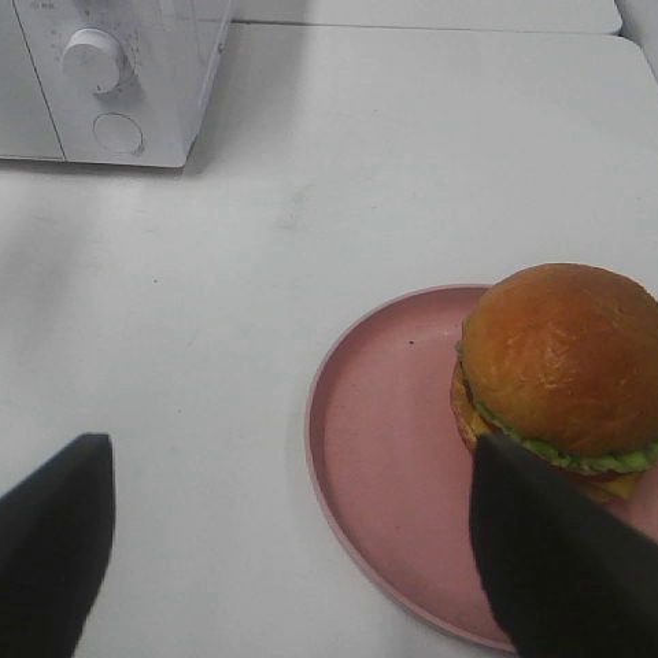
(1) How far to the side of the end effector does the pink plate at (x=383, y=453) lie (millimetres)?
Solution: Right 53 millimetres
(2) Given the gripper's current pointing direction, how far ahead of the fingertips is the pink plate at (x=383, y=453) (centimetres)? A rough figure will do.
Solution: 22 centimetres
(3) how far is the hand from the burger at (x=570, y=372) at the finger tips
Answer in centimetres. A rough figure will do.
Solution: 19 centimetres
